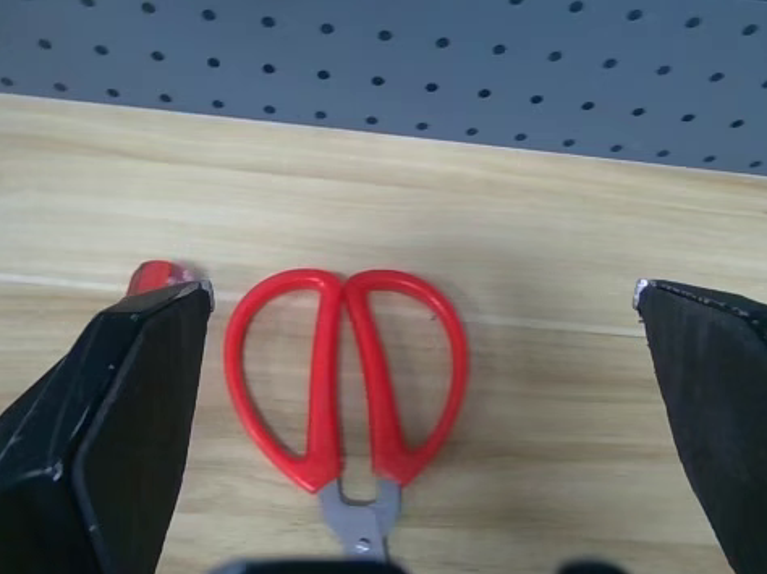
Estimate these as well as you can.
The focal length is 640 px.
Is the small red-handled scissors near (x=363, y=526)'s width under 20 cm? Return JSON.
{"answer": true}
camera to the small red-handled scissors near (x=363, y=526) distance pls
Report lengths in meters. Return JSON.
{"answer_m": 0.20}
